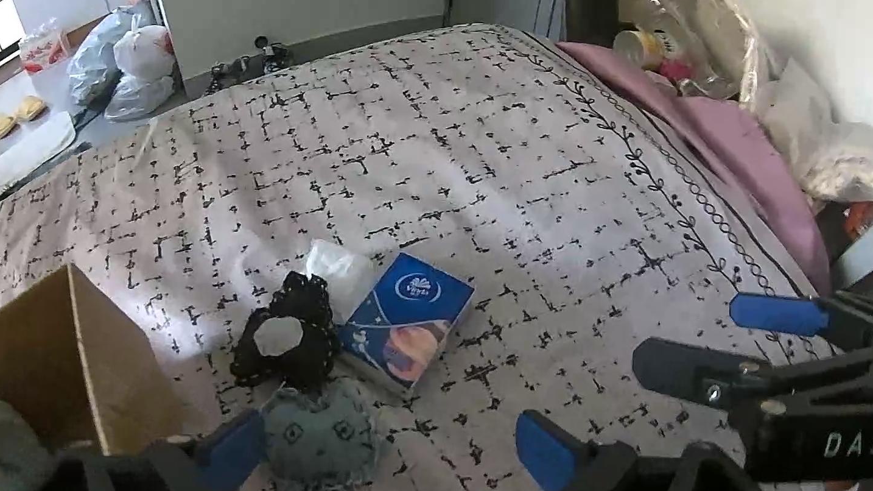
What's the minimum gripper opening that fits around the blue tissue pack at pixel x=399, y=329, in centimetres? 5.2 centimetres
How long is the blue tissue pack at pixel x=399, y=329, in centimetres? 7.4 centimetres
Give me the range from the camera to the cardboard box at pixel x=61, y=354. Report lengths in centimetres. 19.6 centimetres
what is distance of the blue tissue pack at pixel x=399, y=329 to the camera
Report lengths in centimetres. 24.2 centimetres
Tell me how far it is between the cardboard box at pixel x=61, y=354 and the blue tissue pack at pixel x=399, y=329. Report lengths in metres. 0.189 metres
